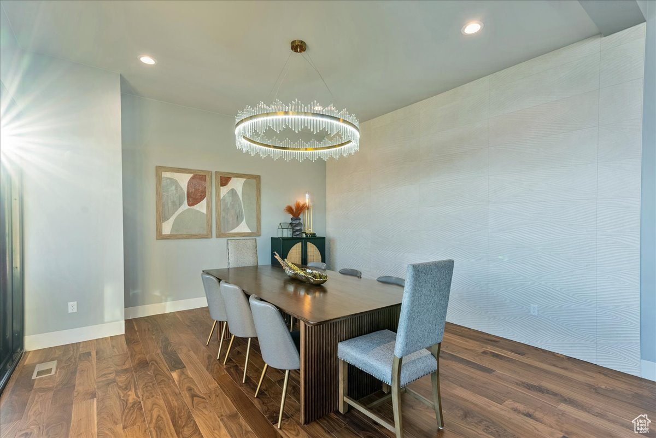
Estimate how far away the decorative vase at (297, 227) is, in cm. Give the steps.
Opposite edges: (296, 217), (296, 237)
True size ≈ 34.4 cm
Size in the image = 237 - 217 = 20 px
Focal length ≈ 300 px
Depth = focal length × true size / size in the image = 300 × 34.4 / 20 = 516.0 cm
